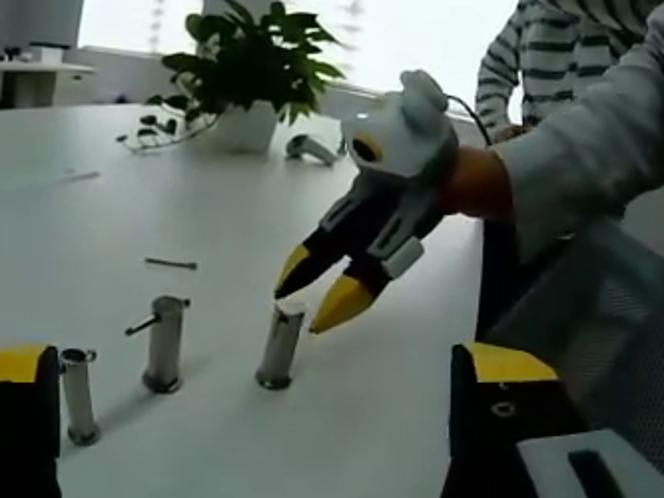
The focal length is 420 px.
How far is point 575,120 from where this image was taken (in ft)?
0.999

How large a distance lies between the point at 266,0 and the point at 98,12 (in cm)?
206.7

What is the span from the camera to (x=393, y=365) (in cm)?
33.9

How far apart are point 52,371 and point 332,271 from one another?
0.395 metres

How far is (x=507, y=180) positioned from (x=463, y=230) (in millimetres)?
435

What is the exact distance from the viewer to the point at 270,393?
0.910ft

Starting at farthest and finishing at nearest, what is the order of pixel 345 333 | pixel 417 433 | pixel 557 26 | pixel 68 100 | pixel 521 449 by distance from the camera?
pixel 68 100
pixel 557 26
pixel 345 333
pixel 417 433
pixel 521 449

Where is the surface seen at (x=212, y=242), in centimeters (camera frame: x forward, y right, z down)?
(47.5, -13.8, -0.6)

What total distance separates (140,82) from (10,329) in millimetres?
3560

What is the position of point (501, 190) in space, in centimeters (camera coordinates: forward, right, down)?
(31.6, 13.7, -4.1)

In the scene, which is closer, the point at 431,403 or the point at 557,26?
the point at 431,403

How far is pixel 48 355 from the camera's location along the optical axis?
8.6cm

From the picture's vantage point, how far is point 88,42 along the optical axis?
333.1 centimetres

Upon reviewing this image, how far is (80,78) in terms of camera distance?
279.3 centimetres

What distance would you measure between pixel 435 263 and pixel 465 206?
248 mm

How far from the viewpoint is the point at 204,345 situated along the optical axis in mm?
304

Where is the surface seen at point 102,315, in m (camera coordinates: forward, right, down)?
(0.295, -0.176, 0.060)

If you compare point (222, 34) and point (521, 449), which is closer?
point (521, 449)

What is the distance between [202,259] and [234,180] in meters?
0.329

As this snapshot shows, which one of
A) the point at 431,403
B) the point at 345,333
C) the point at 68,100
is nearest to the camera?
the point at 431,403

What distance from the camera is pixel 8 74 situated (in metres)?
2.652

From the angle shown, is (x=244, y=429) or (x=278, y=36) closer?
(x=244, y=429)

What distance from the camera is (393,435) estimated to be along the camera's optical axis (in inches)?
10.42
